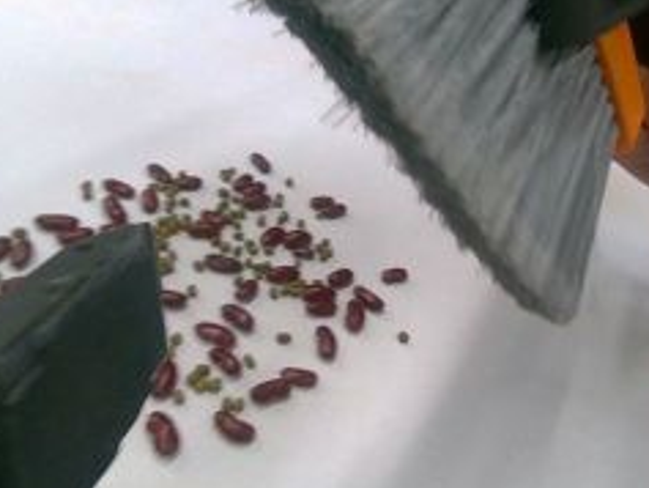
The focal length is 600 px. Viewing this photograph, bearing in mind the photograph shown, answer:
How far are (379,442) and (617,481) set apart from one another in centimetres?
10.1

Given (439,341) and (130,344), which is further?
(439,341)

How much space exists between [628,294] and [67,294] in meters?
0.336

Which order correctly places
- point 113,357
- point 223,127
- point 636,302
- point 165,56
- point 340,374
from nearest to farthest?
point 113,357 < point 340,374 < point 636,302 < point 223,127 < point 165,56

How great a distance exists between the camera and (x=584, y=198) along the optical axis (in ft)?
0.526

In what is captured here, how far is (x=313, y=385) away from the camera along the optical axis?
0.239 meters

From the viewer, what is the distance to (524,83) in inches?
5.02

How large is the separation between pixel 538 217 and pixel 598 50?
4.9 centimetres

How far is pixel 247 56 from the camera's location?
460 millimetres

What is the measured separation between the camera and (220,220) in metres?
0.300

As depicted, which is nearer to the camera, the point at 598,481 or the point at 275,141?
the point at 598,481

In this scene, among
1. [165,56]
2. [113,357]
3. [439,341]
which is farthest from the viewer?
[165,56]

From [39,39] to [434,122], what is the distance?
0.375 meters

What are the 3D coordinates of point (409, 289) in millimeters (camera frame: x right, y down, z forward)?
(43, 23, 296)

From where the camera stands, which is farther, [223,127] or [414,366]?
[223,127]

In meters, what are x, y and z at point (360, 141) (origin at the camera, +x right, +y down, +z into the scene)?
(0.025, -0.069, 0.400)

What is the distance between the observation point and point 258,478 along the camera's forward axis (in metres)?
0.205

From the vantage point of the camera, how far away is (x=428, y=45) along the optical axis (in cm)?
10.5

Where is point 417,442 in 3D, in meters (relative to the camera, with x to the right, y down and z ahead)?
(0.036, 0.077, 0.228)

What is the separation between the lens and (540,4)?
4.94 inches

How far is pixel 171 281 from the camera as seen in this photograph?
0.266 m

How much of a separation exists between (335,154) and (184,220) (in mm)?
119
